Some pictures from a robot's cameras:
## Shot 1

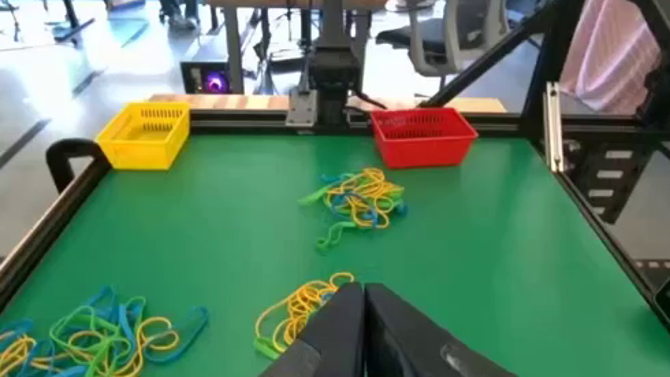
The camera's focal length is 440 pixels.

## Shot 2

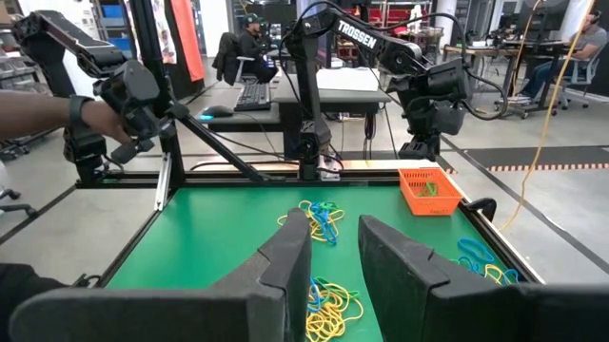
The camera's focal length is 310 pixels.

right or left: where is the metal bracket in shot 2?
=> left
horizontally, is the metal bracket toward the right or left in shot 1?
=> right
